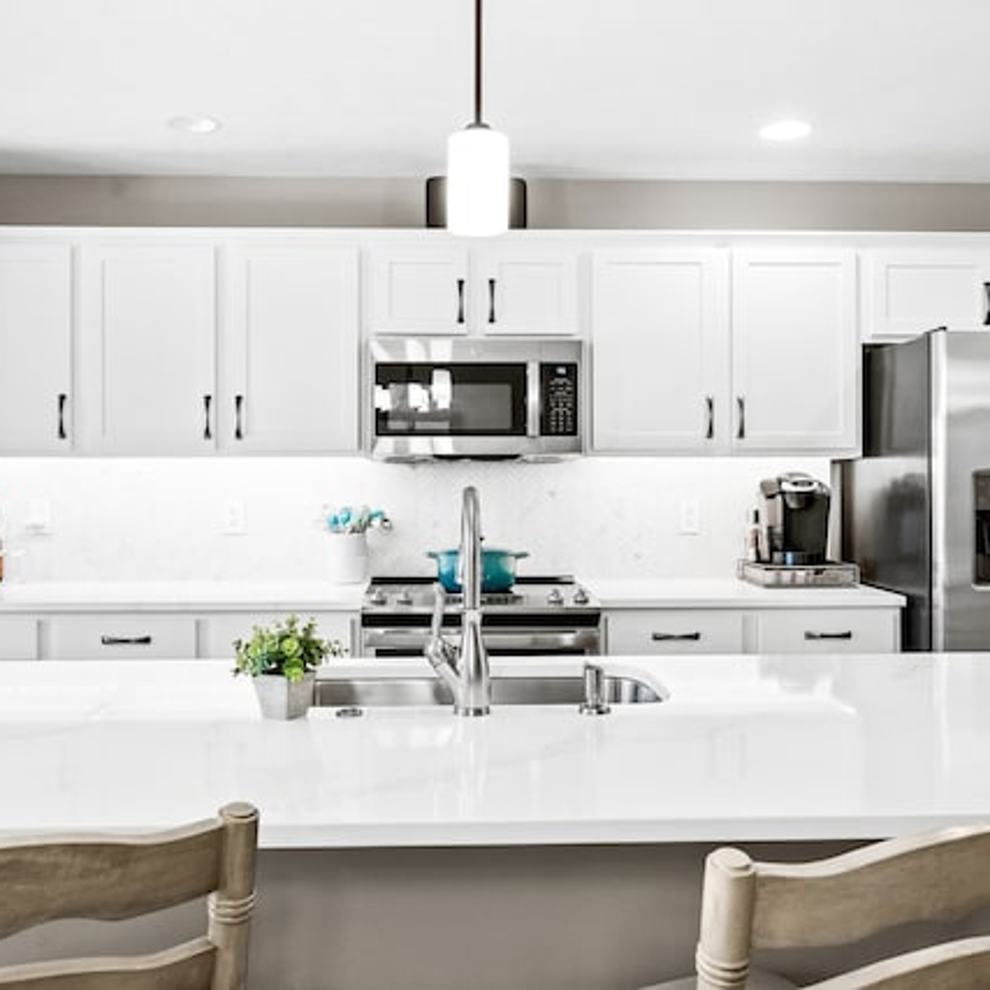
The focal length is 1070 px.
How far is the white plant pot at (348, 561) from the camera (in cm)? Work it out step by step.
Edge pixels: (348, 532), (348, 584)
Actual size: about 19.0 cm
Apparent size = 584 - 532 = 52 px
Depth = focal length * actual size / apparent size = 1070 * 19.0 / 52 = 391.0 cm
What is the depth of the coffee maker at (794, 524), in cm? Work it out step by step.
Edge pixels: (794, 472), (794, 564)
Actual size: about 33.0 cm
Apparent size = 564 - 472 = 92 px
Depth = focal length * actual size / apparent size = 1070 * 33.0 / 92 = 383.8 cm
